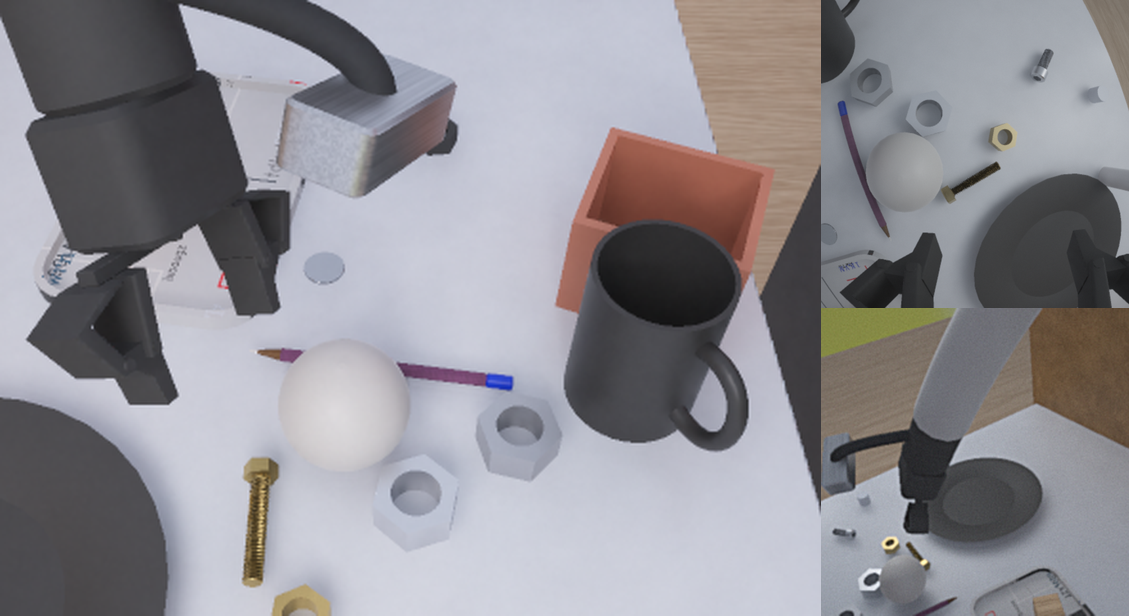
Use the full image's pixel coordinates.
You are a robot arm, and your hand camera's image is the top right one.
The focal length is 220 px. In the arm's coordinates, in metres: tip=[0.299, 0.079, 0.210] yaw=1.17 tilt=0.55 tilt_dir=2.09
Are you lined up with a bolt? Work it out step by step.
Bolt: at (969, 182)
Where the gripper would land: (961, 192)
Error right in the image: about 0.007 m
Error up in the image: about 0.013 m
Image right, in the arm's axes = (cos(yaw), sin(yaw)) = (cos(1.17), sin(1.17)) = (0.390, 0.921)
Image up, in the arm's axes = (-sin(yaw), cos(yaw)) = (-0.921, 0.390)
Move = error right * image right + error up * image up = 0.007 * (0.390, 0.921) + 0.013 * (-0.921, 0.390) = (-0.009, 0.012) m
New position = tip + move = (0.299, 0.079) + (-0.009, 0.012) = (0.290, 0.091) m
Length of the move = sqrt((-0.009)^2 + 0.012^2) = 0.015 m
Lined up (within 0.02 m)? 0.015 < 0.02, so yes
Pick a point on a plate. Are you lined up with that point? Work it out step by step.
Plate: at (1040, 243)
Where the gripper would land: (961, 192)
Error right in the image: about 0.093 m
Error up in the image: about -0.075 m
Image right, in the arm's axes = (cos(yaw), sin(yaw)) = (cos(1.17), sin(1.17)) = (0.390, 0.921)
Image up, in the arm's axes = (-sin(yaw), cos(yaw)) = (-0.921, 0.390)
Move = error right * image right + error up * image up = 0.093 * (0.390, 0.921) + (-0.075) * (-0.921, 0.390) = (0.105, 0.056) m
New position = tip + move = (0.299, 0.079) + (0.105, 0.056) = (0.404, 0.135) m
Length of the move = sqrt(0.105^2 + 0.056^2) = 0.119 m
Lined up (within 0.02 m)? 0.119 >= 0.02, so no
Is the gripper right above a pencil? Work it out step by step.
Pencil: at (860, 167)
Where the gripper would land: (961, 192)
Error right in the image: about -0.102 m
Error up in the image: about 0.032 m
Image right, in the arm's axes = (cos(yaw), sin(yaw)) = (cos(1.17), sin(1.17)) = (0.390, 0.921)
Image up, in the arm's axes = (-sin(yaw), cos(yaw)) = (-0.921, 0.390)
Move = error right * image right + error up * image up = -0.102 * (0.390, 0.921) + 0.032 * (-0.921, 0.390) = (-0.069, -0.081) m
New position = tip + move = (0.299, 0.079) + (-0.069, -0.081) = (0.230, -0.002) m
Length of the move = sqrt((-0.069)^2 + (-0.081)^2) = 0.106 m
Lined up (within 0.02 m)? 0.106 >= 0.02, so no
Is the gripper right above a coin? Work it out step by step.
Coin: at (827, 234)
Where the gripper would land: (961, 192)
Error right in the image: about -0.154 m
Error up in the image: about -0.038 m
Image right, in the arm's axes = (cos(yaw), sin(yaw)) = (cos(1.17), sin(1.17)) = (0.390, 0.921)
Image up, in the arm's axes = (-sin(yaw), cos(yaw)) = (-0.921, 0.390)
Move = error right * image right + error up * image up = -0.154 * (0.390, 0.921) + (-0.038) * (-0.921, 0.390) = (-0.025, -0.157) m
New position = tip + move = (0.299, 0.079) + (-0.025, -0.157) = (0.274, -0.078) m
Length of the move = sqrt((-0.025)^2 + (-0.157)^2) = 0.159 m
Lined up (within 0.02 m)? 0.159 >= 0.02, so no
